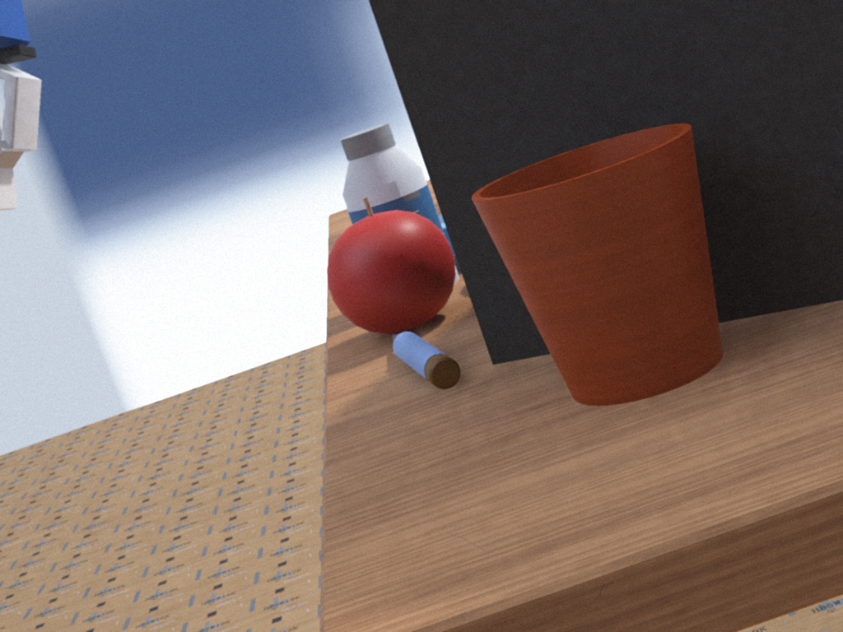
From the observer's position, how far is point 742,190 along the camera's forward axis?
48.8 cm

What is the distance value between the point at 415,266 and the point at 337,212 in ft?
2.37

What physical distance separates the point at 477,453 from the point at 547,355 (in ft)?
0.34

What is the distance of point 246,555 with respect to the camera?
314.5cm

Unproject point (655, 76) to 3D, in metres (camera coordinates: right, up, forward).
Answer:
(0.087, 0.089, 0.489)

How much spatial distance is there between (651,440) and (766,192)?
4.92 inches

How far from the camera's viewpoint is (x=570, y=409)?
0.47 meters

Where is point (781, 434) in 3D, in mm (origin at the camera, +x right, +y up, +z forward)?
(104, -34, 380)

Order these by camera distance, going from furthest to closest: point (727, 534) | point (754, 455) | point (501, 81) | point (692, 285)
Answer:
point (501, 81)
point (692, 285)
point (754, 455)
point (727, 534)

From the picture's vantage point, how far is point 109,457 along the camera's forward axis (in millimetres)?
4635

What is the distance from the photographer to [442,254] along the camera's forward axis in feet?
2.21

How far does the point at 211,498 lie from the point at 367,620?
11.280ft

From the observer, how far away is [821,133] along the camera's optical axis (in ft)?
1.54

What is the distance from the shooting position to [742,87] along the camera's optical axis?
47.6 centimetres

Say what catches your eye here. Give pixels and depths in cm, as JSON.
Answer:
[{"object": "cup", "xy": [612, 262], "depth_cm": 43.4}]

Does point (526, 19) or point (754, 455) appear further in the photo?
point (526, 19)

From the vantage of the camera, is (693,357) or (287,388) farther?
(287,388)

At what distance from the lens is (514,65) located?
20.21 inches
